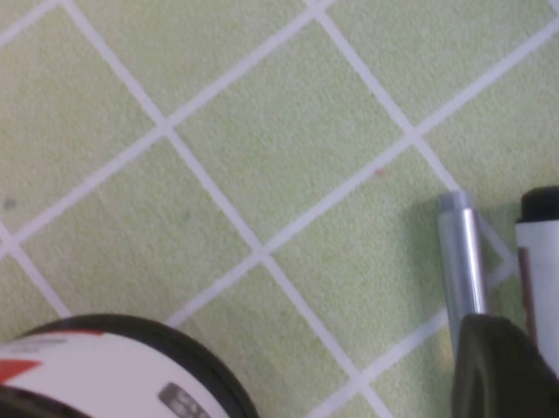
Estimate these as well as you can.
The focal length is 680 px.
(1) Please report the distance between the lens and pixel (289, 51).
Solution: ~173 mm
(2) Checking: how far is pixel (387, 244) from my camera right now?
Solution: ~169 mm
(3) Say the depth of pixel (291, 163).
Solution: ~171 mm
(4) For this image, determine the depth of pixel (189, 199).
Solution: ~171 mm
